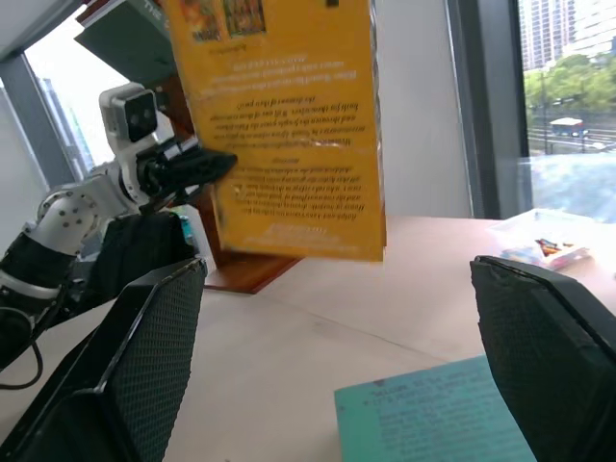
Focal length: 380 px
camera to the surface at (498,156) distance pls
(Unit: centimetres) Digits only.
84.6
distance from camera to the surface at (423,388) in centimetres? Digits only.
28.1
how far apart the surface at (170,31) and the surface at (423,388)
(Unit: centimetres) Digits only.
33.9
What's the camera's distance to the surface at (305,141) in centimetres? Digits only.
29.2
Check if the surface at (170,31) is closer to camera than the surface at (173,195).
Yes
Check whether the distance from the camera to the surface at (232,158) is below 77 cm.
Yes
